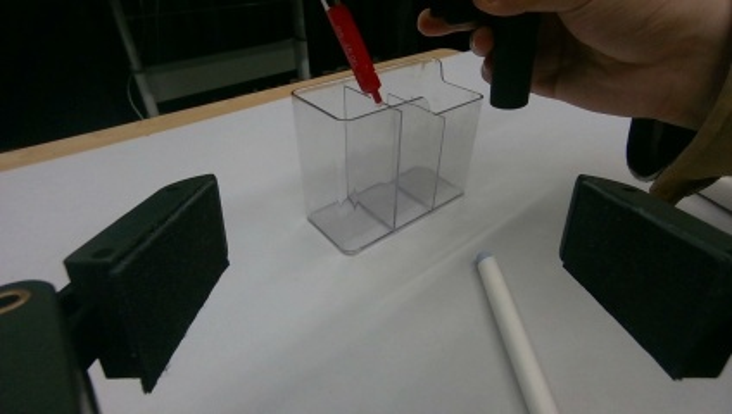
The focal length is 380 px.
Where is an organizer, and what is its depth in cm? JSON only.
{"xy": [385, 152], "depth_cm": 23.6}
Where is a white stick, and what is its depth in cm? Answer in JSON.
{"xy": [529, 375], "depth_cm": 18.4}
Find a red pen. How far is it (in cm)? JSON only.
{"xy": [342, 30], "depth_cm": 19.9}
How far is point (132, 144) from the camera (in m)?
0.408
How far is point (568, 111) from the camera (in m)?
0.470
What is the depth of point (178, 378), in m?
0.197
